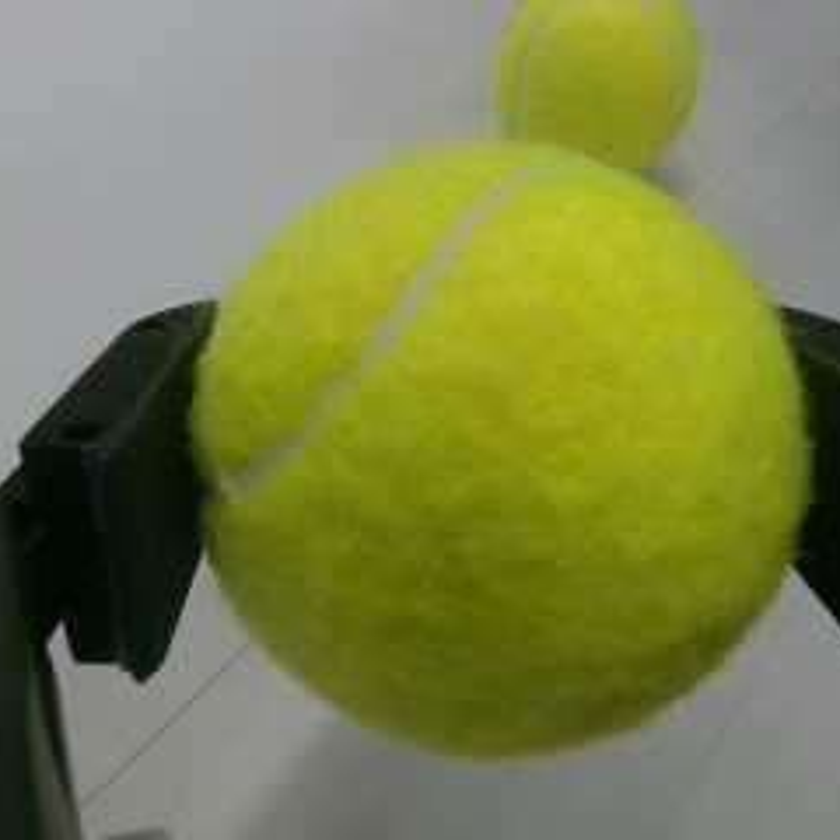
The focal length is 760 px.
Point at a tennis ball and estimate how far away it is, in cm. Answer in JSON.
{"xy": [596, 57], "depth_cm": 22.1}
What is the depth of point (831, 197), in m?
0.28
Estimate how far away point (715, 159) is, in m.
0.29
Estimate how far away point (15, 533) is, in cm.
7.4
